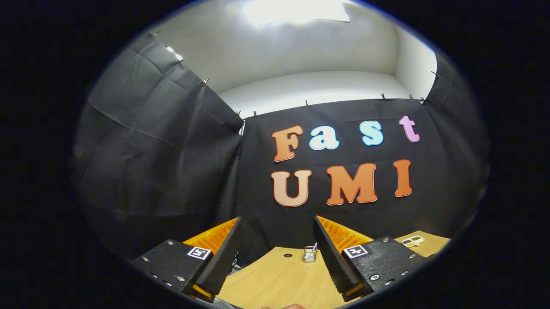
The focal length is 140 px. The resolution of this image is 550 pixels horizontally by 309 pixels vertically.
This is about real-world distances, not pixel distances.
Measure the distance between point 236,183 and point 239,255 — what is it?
0.745 metres

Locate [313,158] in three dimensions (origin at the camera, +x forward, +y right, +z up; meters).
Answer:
(1.029, 0.261, 0.012)

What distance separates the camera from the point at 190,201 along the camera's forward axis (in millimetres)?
665

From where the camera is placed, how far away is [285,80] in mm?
2370

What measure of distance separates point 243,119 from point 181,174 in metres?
1.109

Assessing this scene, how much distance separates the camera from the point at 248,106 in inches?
92.08

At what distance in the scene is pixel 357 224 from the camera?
2.403 feet

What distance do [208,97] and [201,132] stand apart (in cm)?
36.3

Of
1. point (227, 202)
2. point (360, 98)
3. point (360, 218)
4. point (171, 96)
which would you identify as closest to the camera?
point (171, 96)

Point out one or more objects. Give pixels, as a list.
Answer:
- light wooden table [275,279]

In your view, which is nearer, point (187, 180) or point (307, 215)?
point (187, 180)

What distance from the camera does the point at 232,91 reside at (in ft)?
9.085

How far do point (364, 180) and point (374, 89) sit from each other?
6.748ft

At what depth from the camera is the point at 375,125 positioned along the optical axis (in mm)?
960

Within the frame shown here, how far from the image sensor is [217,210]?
0.888 meters

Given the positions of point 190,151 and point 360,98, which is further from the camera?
point 360,98

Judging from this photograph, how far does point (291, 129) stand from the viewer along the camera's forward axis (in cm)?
122.8

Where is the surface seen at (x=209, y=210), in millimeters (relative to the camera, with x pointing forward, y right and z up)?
(803, -459, -383)
